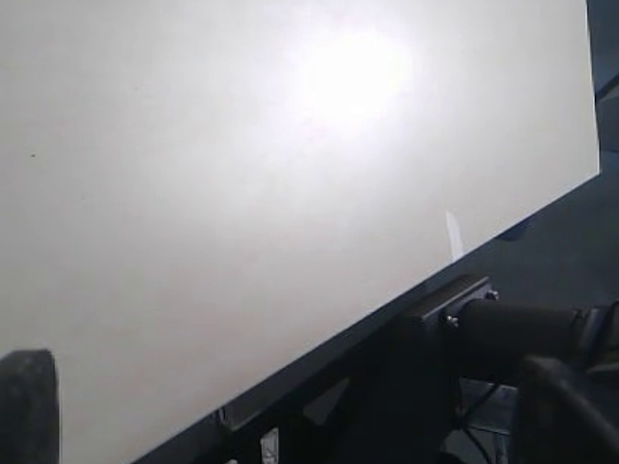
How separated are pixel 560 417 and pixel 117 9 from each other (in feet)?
1.014

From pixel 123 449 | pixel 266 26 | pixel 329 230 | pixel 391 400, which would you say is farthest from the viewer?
pixel 391 400

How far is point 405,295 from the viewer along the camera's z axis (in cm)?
56.5

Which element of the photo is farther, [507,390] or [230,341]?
[507,390]

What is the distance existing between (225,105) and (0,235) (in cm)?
15.0

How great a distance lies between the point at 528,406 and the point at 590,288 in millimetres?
3197

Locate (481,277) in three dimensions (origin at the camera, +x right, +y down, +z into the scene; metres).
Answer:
(0.139, 0.037, 0.614)

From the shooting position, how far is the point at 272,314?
44.4 cm

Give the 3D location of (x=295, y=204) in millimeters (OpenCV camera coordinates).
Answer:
(-8, -17, 459)

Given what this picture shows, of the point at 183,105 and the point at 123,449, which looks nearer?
the point at 123,449

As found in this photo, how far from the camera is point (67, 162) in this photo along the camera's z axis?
1.091 ft

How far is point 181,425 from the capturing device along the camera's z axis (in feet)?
1.273

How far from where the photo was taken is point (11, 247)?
1.023 feet

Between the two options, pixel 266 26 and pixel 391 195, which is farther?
pixel 391 195

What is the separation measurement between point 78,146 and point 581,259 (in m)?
2.948

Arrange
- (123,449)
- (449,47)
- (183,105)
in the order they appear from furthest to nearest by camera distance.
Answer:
(449,47)
(183,105)
(123,449)

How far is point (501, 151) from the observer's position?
2.273 ft

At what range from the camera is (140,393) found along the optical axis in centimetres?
36.7

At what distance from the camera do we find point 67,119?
1.090ft

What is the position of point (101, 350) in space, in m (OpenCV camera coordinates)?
(-0.097, 0.055, 0.348)

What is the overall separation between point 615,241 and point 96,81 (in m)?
3.338

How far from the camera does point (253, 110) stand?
16.87 inches

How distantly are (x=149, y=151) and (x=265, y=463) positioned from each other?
31.3cm
